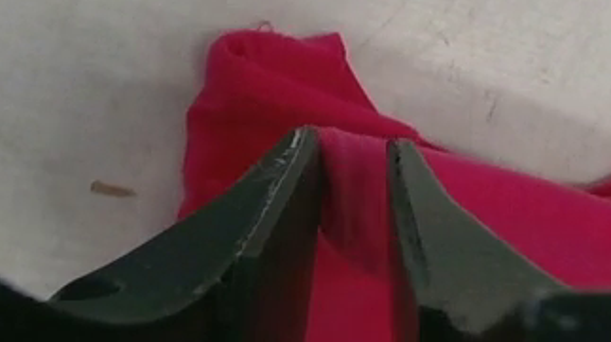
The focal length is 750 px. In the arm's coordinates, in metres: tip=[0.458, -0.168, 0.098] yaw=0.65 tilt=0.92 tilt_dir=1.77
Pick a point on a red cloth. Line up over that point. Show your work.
Red cloth: pixel (296, 82)
Going straight down, the gripper lands at: (341, 149)
Error right in the picture ≈ 0.016 m (as if seen from straight overhead; perspective puts the point's pixel left of the landing spot)
Error up in the picture ≈ 0.008 m
Picture right, in the arm's axes = (cos(yaw), sin(yaw)) = (cos(0.65), sin(0.65)) = (0.796, 0.605)
Picture up, in the arm's axes = (-sin(yaw), cos(yaw)) = (-0.605, 0.796)
Move = error right · picture right + error up · picture up = 0.016 · (0.796, 0.605) + 0.008 · (-0.605, 0.796) = (0.008, 0.016) m
Target = tip + move = (0.458, -0.168) + (0.008, 0.016) = (0.466, -0.152) m
Length of the move = √(0.008² + 0.016²) = 0.018 m
Already lined up (within 0.02 m)? 0.018 < 0.02, so yes
